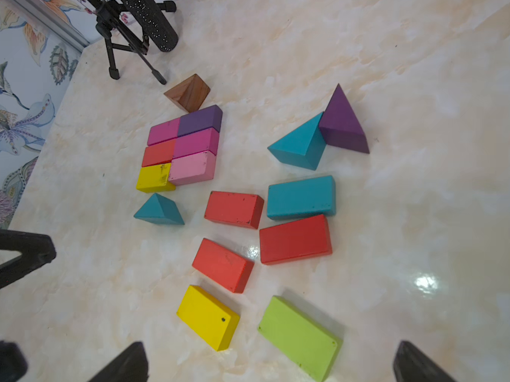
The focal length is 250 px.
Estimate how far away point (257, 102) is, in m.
0.307
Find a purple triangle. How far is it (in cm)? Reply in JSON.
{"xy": [340, 127], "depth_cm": 21.0}
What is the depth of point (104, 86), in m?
0.530
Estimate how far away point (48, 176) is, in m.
0.527
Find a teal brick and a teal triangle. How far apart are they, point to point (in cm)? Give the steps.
Teal brick: at (302, 198), depth ≈ 22.4 cm
Teal triangle: at (158, 211), depth ≈ 28.4 cm
Gap across the image ≈ 15.3 cm
Depth gap = 28.4 − 22.4 = 6.0 cm
Distance = √(gap across the image² + depth gap²) = √(15.3² + 6.0²) = 16.4 cm
